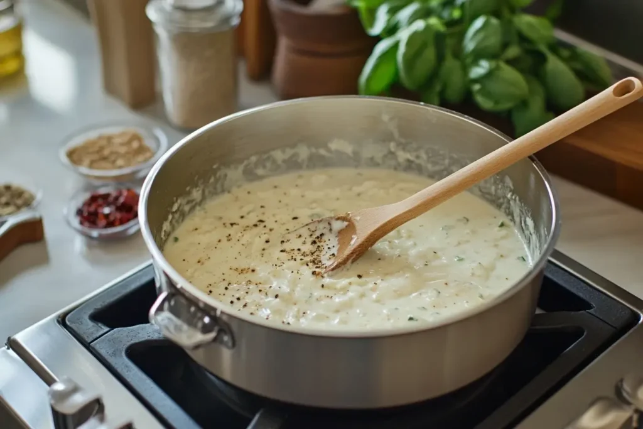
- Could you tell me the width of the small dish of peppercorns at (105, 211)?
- 2.5 inches
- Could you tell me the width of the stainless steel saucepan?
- 10.6 inches
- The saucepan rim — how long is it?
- 10.5 inches
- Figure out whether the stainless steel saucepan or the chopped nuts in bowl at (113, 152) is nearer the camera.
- the stainless steel saucepan
